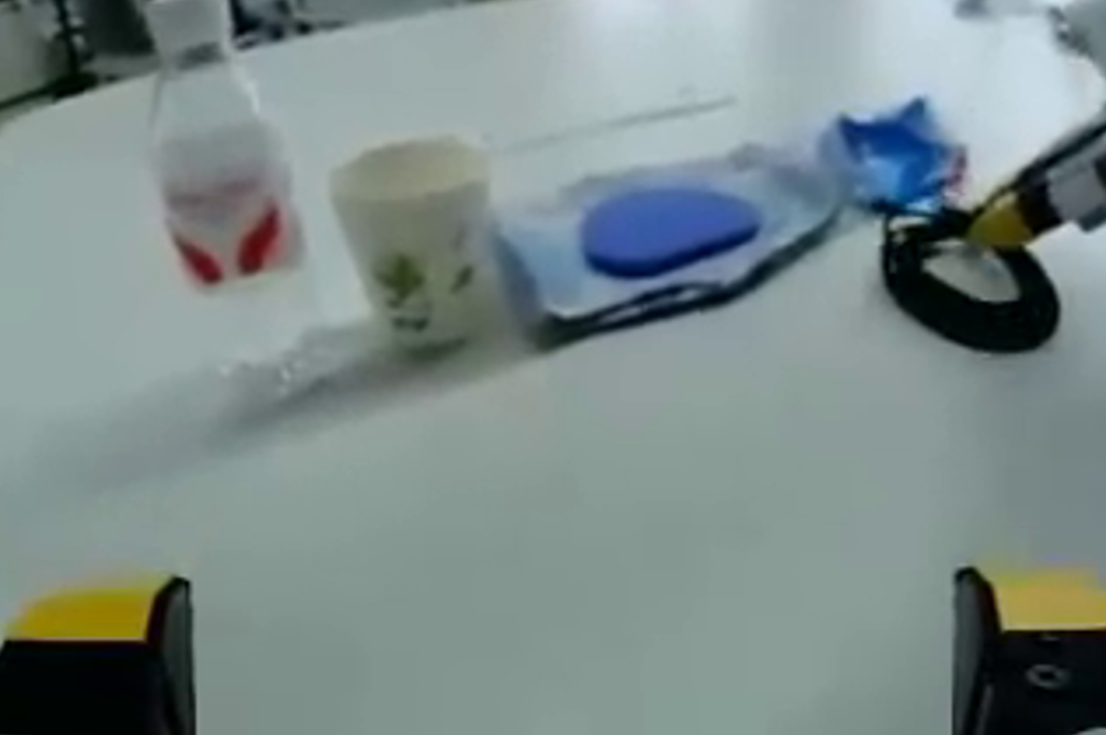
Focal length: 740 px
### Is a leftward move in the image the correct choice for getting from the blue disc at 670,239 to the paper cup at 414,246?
yes

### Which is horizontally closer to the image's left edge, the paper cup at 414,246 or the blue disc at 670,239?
the paper cup

